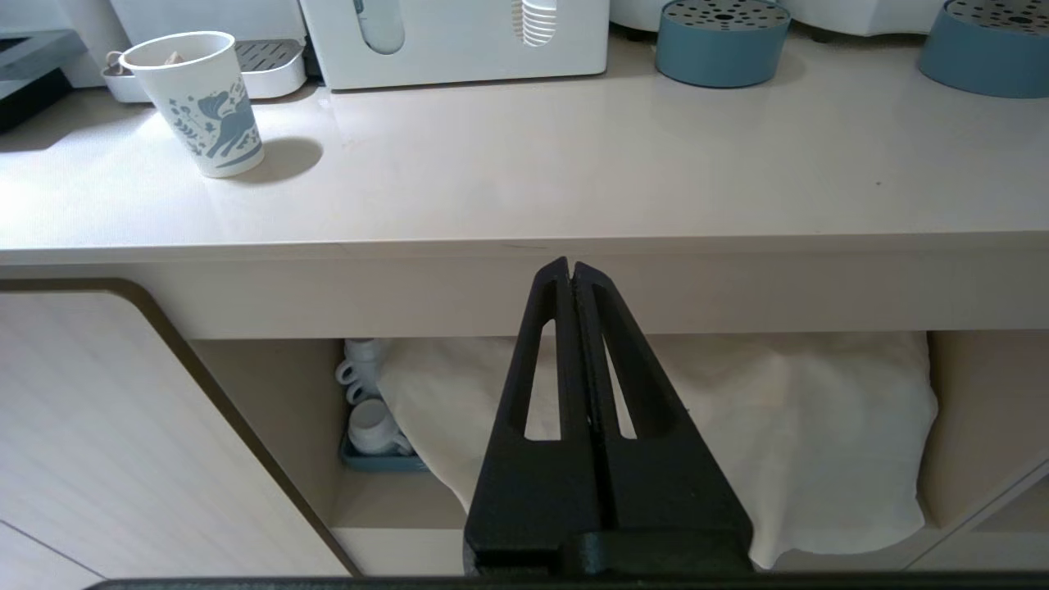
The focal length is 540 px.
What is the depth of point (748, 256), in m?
0.348
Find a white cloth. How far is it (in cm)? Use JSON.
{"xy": [810, 404], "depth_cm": 62.3}
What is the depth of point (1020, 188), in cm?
36.1
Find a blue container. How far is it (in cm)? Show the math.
Location: (723, 35)
Endpoints: (657, 43), (783, 43)
Size in pixels = 783 - 657 = 126 px
Real size: about 11.0 cm
Depth = focal length * real size / size in pixels = 540 * 11.0 / 126 = 47.1 cm
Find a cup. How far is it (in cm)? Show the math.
Location: (194, 88)
Endpoints: (172, 35), (210, 176)
Size in pixels = sqrt((210 - 172)^2 + (176 - 35)^2) = 146 px
Real size: about 10.3 cm
Depth = focal length * real size / size in pixels = 540 * 10.3 / 146 = 38.1 cm
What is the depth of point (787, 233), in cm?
33.6
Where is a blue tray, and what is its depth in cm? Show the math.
Location: (362, 461)
Endpoints: (340, 449), (416, 471)
Size in pixels = sqrt((416 - 340)^2 + (471 - 449)^2) = 79 px
Real size: about 11.0 cm
Depth = focal length * real size / size in pixels = 540 * 11.0 / 79 = 75.2 cm
